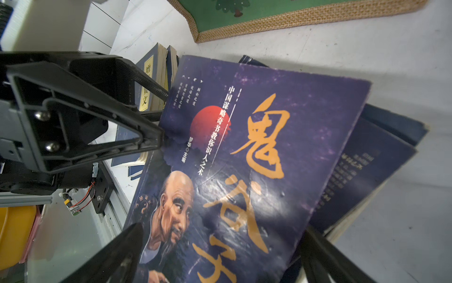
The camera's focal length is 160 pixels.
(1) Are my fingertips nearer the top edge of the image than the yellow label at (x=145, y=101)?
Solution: no
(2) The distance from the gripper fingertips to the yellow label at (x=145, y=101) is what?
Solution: 229 millimeters
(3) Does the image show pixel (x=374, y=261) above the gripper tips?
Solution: no
